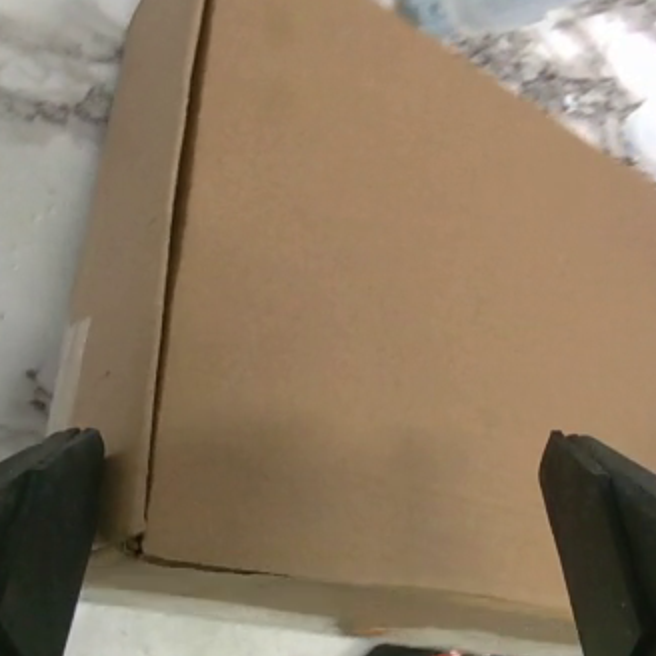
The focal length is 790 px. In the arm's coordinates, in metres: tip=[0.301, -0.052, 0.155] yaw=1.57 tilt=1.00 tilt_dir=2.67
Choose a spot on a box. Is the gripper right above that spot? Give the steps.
Box: pixel (365, 277)
Going straight down, the gripper lands at: (274, 439)
Offset right in the image ≈ 0.033 m
Offset up in the image ≈ 0.036 m
Image right, in the arm's axes = (cos(yaw), sin(yaw)) = (cos(1.57), sin(1.57)) = (0.001, 1.000)
Image up, in the arm's axes = (-sin(yaw), cos(yaw)) = (-1.000, 0.001)
Move = offset right × image right + offset up × image up = 0.033 × (0.001, 1.000) + 0.036 × (-1.000, 0.001) = (-0.036, 0.033) m
Target = tip + move = (0.301, -0.052) + (-0.036, 0.033) = (0.265, -0.019) m
Distance to move = √((-0.036)² + 0.033²) = 0.049 m
Lined up (within 0.02 m)? 0.049 ≥ 0.02, so no
